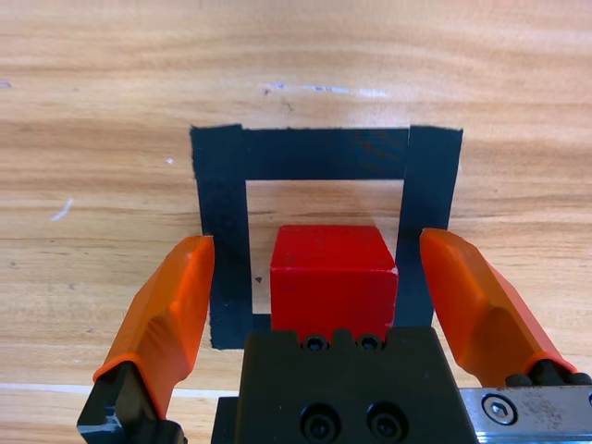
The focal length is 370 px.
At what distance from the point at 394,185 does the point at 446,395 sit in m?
0.095

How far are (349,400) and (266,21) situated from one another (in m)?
0.120

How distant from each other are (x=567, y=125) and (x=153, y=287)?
154mm

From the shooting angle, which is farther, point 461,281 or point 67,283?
point 67,283

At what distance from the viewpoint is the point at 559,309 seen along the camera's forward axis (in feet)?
0.525

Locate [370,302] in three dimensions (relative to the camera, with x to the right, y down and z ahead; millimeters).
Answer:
(23, 24, 113)

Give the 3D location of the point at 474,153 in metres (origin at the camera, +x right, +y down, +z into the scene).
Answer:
(0.068, -0.027, 0.138)

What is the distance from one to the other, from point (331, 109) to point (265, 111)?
24 millimetres

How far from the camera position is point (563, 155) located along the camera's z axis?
0.137 m

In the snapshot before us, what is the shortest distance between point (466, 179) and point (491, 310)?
6.2 cm

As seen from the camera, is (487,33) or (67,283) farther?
(67,283)

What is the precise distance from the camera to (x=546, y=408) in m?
0.068

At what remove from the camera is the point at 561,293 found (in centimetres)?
15.7

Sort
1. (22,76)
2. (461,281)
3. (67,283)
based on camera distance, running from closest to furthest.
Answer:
(461,281)
(22,76)
(67,283)

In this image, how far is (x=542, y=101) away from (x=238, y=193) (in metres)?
0.118

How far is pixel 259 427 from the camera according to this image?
0.059 metres

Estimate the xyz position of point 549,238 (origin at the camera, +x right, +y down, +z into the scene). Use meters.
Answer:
(0.105, 0.006, 0.148)

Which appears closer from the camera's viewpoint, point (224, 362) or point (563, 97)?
point (563, 97)

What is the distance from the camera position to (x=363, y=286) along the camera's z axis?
0.364ft

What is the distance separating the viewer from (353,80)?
13.0cm

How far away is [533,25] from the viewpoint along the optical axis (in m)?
0.122

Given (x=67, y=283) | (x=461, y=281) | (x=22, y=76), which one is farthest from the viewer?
(x=67, y=283)

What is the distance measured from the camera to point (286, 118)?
136mm
